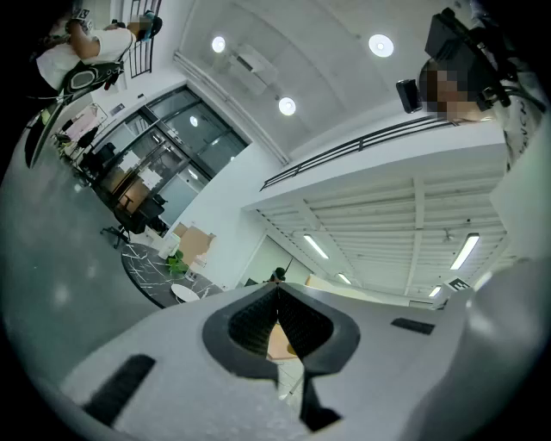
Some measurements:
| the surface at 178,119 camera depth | 10 feet |
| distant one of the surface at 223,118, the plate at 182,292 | the surface at 223,118 |
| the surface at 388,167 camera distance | 3 feet |
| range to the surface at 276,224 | 14 feet |
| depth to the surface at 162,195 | 9 feet |
